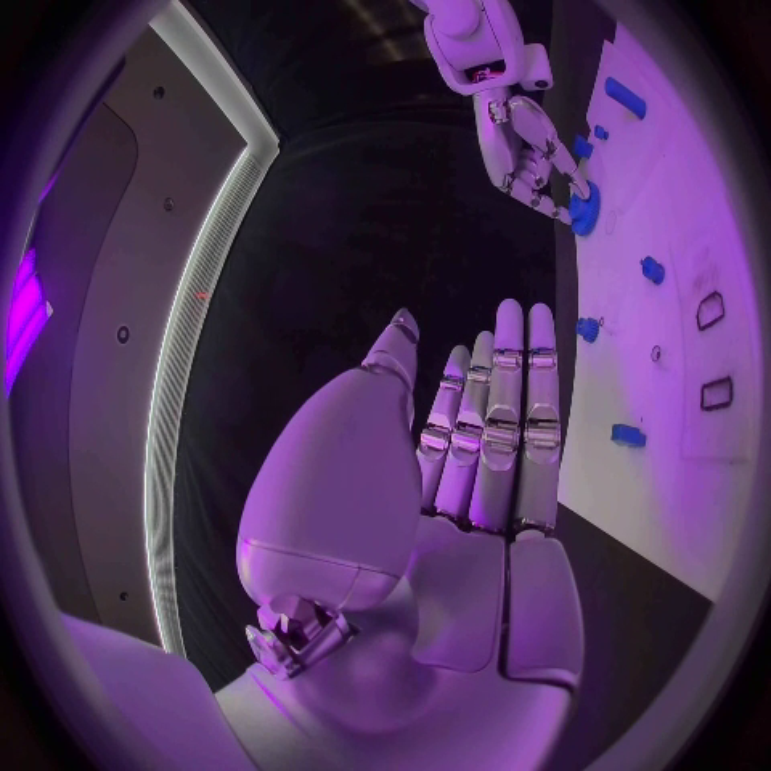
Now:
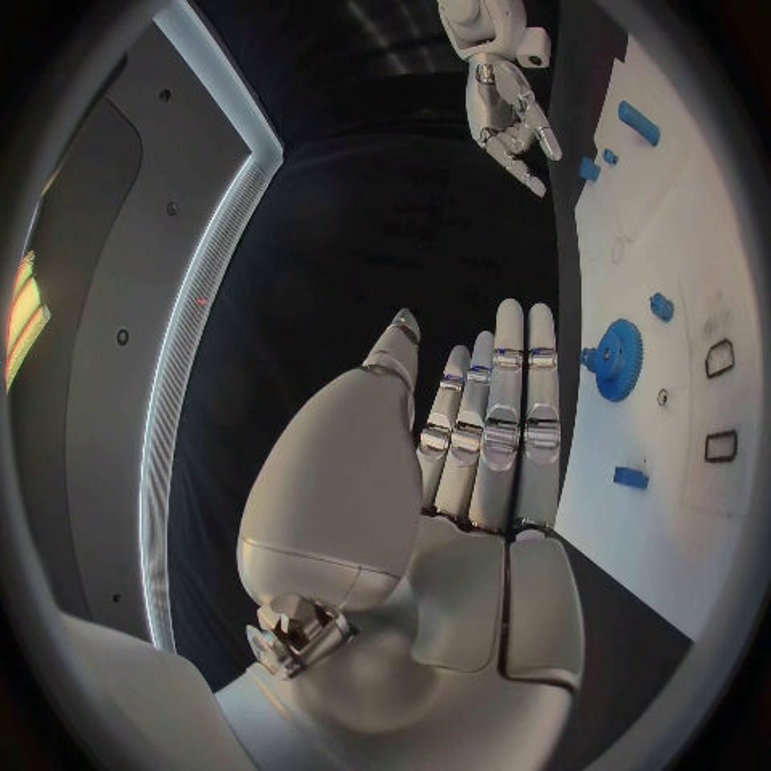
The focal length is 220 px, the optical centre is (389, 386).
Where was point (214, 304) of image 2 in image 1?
[213, 296]
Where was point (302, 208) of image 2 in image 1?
[300, 197]
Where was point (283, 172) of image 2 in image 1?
[279, 162]
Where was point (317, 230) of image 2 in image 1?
[315, 219]
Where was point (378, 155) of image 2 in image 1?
[374, 143]
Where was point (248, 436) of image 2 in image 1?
[250, 425]
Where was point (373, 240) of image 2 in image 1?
[371, 226]
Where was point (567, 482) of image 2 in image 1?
[567, 450]
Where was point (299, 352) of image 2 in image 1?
[300, 339]
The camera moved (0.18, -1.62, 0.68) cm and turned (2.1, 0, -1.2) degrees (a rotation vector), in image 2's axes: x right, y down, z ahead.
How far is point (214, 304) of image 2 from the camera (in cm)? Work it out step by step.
Match in image 1: (213, 296)
Lens distortion: too large to triangulate
Depth ≈ 97.4 cm
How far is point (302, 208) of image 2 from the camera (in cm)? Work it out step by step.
Match in image 1: (300, 197)
Lens distortion: too large to triangulate
Depth ≈ 88.6 cm
